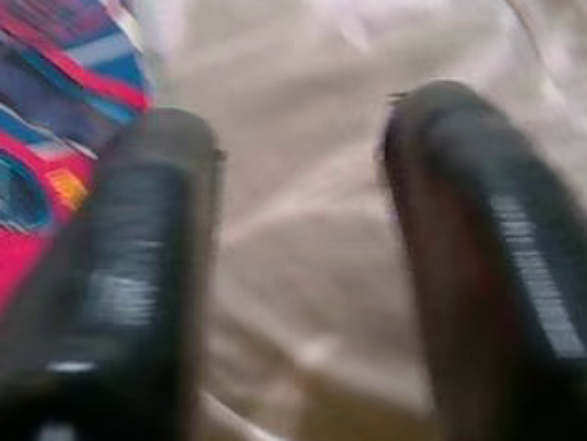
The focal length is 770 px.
So how far away from us is the spot at pixel (16,183) in this picture in centimeters?

19.2 cm.

So how far away from us is the spot at pixel (340,183) in this picture in centimeters?

19.8 cm.

So how far away from us is the spot at pixel (104,19) in this picture in centimeters?

21.1 cm.

So how far away from us is the spot at pixel (44,236) in this picture in centimeters?

18.6 cm.

So how far away from us is the spot at pixel (467,32) in this picture in centimeters?

21.9 cm.

